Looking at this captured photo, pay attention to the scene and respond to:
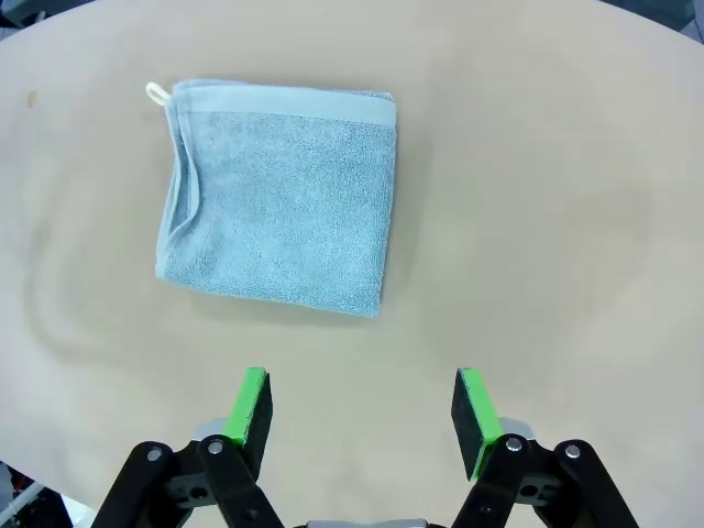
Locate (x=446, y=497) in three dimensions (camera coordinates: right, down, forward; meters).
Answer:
(0.087, 0.212, 0.327)

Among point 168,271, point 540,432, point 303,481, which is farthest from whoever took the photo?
point 303,481

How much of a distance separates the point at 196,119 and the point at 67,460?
1.451 ft

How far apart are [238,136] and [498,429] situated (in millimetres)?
247

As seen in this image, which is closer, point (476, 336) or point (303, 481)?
point (476, 336)

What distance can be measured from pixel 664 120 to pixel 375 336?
1.053 ft

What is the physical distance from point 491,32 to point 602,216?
172 millimetres

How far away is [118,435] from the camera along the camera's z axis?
350 mm

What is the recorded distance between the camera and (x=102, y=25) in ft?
0.93

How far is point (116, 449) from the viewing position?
354 mm

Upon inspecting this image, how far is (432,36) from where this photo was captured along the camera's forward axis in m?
0.27

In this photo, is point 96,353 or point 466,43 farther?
point 96,353

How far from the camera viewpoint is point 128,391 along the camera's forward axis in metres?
0.34

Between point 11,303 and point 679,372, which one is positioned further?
point 11,303

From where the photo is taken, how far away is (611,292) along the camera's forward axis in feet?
0.94

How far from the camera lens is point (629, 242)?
10.92 inches

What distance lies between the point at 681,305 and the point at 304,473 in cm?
38.6

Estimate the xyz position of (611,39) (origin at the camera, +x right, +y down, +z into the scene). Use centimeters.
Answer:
(22.3, -20.2, 25.1)

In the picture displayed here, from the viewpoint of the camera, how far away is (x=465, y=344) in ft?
0.99

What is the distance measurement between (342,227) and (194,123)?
13.5 cm

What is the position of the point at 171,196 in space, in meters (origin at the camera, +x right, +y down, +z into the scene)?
(-0.143, -0.059, 0.286)

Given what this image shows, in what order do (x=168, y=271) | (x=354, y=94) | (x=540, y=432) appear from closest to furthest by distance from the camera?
(x=354, y=94) → (x=168, y=271) → (x=540, y=432)

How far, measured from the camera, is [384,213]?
281 mm
